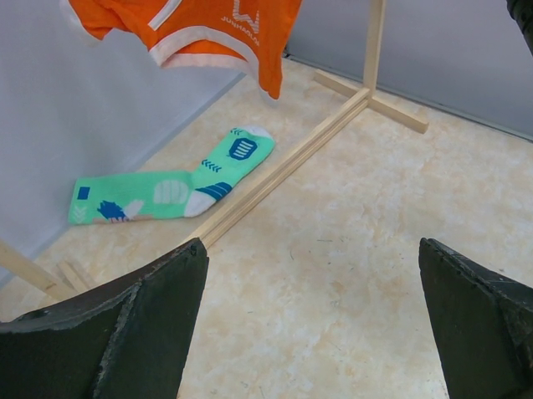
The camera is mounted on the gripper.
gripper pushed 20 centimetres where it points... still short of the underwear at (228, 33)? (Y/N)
Y
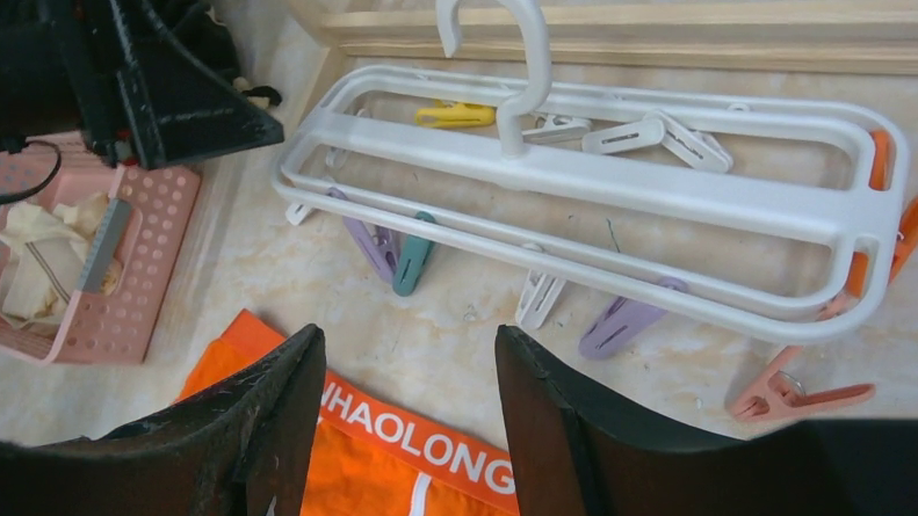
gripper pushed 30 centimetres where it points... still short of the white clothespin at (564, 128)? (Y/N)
N
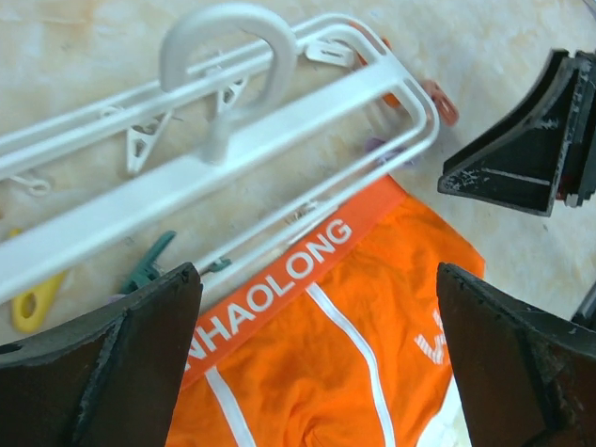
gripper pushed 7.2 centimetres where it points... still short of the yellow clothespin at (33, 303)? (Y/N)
N
